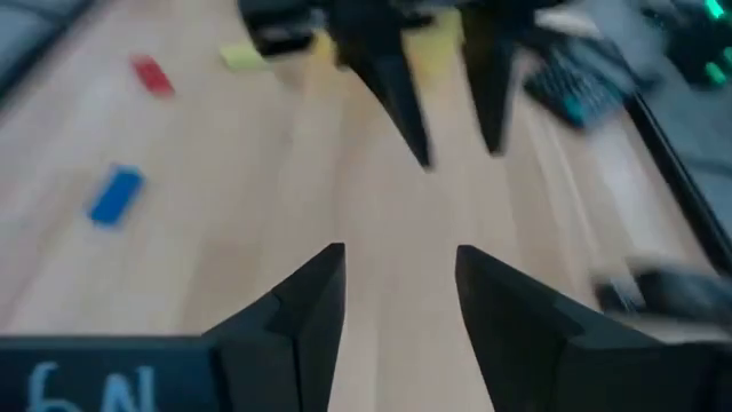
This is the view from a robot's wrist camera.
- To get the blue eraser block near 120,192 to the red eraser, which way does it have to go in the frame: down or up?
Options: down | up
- up
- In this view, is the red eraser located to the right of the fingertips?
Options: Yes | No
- No
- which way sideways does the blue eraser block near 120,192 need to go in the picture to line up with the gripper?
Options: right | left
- right
